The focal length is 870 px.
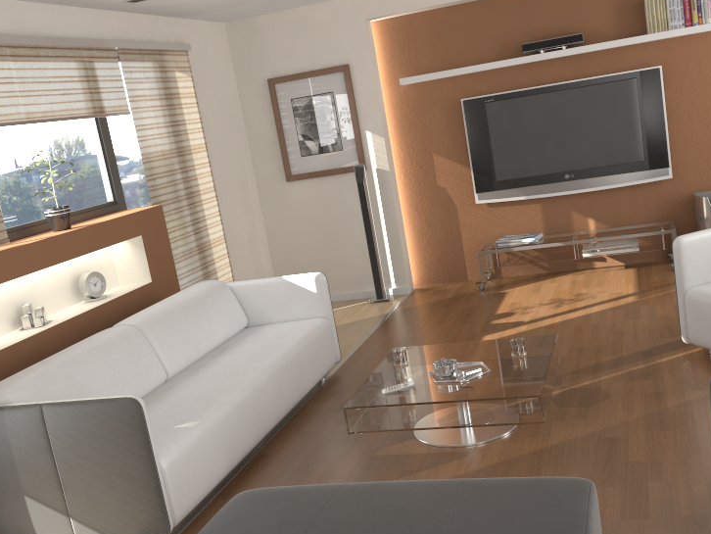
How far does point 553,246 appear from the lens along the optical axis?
6.88m

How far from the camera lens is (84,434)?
3.51 metres

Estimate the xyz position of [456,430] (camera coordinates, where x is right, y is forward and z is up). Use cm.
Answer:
(50, 421, -80)

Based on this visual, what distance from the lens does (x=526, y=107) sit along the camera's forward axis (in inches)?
278

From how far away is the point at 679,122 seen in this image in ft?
22.4

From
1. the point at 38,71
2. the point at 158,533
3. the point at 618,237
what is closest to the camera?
the point at 158,533

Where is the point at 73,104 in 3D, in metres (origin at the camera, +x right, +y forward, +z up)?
(-1.70, 5.35, 0.98)

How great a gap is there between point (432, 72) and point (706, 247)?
3.31m

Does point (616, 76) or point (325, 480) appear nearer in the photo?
point (325, 480)

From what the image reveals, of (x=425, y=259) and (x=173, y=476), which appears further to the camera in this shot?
(x=425, y=259)

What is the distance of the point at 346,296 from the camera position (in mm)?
7690

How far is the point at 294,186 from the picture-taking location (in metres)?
7.63

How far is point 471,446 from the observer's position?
401cm

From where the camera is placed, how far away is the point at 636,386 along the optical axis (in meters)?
4.39

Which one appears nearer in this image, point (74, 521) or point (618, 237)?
point (74, 521)

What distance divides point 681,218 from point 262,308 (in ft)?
11.7

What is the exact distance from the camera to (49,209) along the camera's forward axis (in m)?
5.13

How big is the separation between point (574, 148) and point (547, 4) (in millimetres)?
1158

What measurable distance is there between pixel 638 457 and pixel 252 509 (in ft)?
5.47

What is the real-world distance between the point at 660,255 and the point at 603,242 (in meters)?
0.49

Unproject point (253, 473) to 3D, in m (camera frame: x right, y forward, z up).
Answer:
(-0.49, 4.15, -0.99)

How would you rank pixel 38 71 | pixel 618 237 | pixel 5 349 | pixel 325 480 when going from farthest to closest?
pixel 618 237, pixel 38 71, pixel 5 349, pixel 325 480

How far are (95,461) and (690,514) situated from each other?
7.55 ft
